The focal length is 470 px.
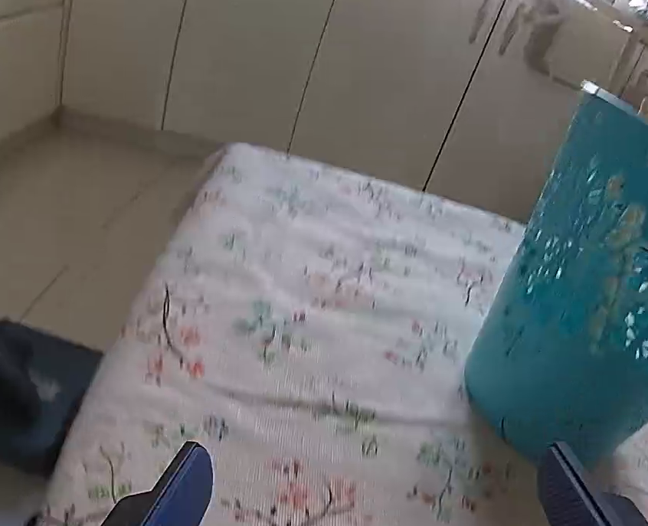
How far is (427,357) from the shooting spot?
9.51 inches

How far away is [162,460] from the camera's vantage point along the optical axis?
0.154 m

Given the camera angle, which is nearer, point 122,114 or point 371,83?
point 371,83

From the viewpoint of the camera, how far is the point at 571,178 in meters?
0.166

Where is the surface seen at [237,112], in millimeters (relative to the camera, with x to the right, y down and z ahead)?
(-235, -403, 1200)

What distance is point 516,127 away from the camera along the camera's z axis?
3.568 ft

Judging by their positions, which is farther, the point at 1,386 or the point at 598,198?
the point at 1,386

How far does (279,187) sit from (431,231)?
12.0 cm

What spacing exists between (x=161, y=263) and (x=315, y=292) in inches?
3.38

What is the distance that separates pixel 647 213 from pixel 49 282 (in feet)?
3.027

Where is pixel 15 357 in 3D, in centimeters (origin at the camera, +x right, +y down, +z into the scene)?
(-48.5, 12.8, 61.1)

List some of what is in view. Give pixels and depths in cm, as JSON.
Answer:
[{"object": "teal basket", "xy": [629, 292], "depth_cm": 14.5}]

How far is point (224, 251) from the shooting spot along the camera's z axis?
264mm

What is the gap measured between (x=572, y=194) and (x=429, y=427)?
121 mm

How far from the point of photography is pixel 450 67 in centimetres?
104.4

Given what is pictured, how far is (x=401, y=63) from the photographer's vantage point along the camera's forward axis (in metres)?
1.063

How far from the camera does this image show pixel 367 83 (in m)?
1.104

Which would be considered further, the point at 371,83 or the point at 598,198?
the point at 371,83
